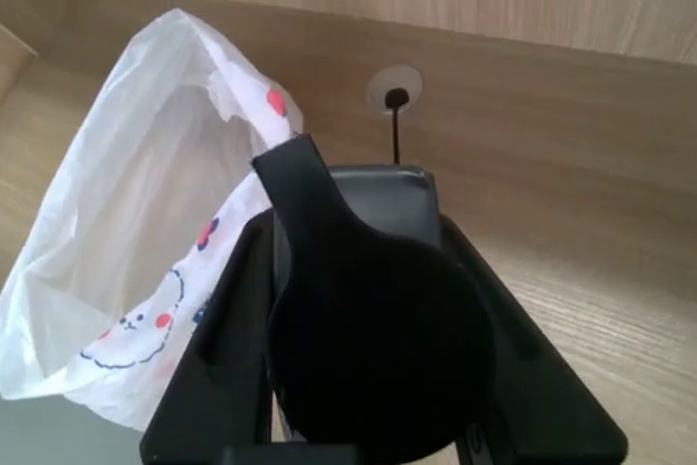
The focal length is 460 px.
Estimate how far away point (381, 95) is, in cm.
47.4
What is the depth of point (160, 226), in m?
0.484
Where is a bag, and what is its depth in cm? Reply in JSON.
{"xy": [189, 113], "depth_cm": 46.9}
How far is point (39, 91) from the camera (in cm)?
68.2
